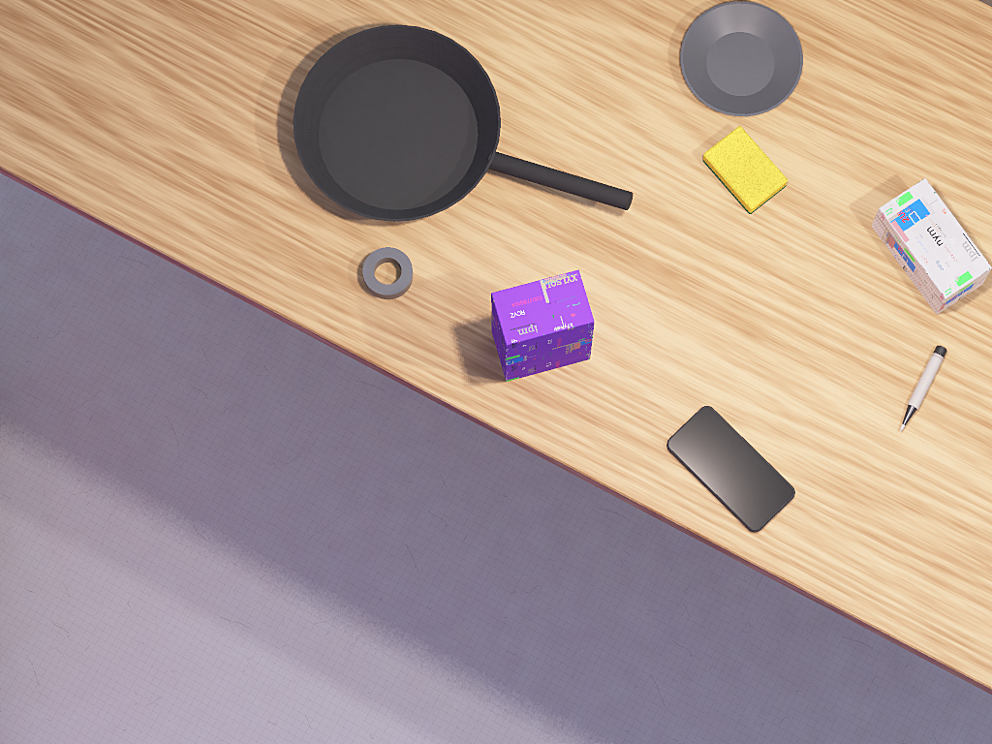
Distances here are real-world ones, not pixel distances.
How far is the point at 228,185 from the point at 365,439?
89.3cm

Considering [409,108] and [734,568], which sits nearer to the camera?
[409,108]

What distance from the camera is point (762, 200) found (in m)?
3.289

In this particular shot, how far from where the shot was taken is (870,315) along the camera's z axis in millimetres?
3278

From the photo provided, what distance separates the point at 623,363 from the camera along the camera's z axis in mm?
3265

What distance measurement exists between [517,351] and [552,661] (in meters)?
1.024

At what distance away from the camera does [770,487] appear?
3220mm

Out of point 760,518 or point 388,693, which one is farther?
point 388,693

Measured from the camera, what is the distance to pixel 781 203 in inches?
130.39

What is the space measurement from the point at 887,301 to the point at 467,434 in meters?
1.010

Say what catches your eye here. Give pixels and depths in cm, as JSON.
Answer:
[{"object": "box", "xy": [931, 246], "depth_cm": 322.6}]

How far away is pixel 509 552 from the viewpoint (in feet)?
13.463

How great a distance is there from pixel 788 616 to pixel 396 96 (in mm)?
1132

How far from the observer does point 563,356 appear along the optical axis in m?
3.216

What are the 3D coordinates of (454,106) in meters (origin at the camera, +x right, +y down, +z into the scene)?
(-0.048, -0.311, 3.338)

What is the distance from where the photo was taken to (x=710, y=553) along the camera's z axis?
410.3 centimetres

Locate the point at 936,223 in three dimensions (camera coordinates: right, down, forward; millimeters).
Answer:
(499, -169, 3233)
